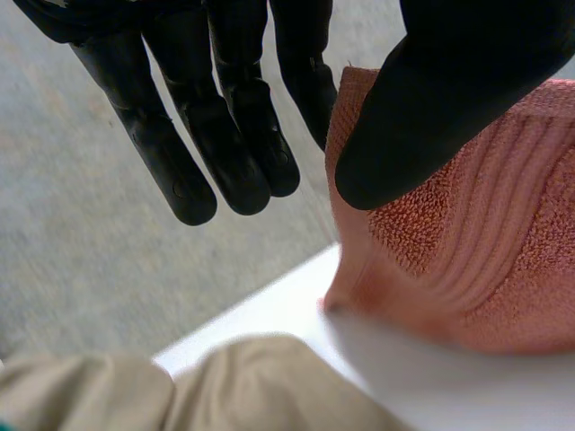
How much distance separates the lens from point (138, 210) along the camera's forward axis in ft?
1.946

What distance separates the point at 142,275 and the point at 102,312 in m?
0.088

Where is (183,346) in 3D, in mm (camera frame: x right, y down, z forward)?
(-177, 216, 595)

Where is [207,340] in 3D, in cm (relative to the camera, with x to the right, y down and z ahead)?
(-13.0, 19.8, 56.8)

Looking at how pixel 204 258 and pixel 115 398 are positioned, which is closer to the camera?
pixel 115 398

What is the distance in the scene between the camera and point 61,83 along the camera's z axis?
1.821 feet

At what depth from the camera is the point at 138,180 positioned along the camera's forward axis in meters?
0.591

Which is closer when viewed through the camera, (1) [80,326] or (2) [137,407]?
(2) [137,407]

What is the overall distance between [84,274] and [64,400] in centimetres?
40.2

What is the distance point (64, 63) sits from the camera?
0.555 metres

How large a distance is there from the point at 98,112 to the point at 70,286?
288mm

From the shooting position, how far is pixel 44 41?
0.546 meters

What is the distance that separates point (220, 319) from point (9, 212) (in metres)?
0.374

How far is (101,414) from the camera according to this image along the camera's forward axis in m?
0.223

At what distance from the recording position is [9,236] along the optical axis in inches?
21.46

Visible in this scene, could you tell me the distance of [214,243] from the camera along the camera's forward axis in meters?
0.628

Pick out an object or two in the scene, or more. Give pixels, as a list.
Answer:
- tan cloth (252, 387)

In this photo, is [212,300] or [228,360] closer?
[228,360]
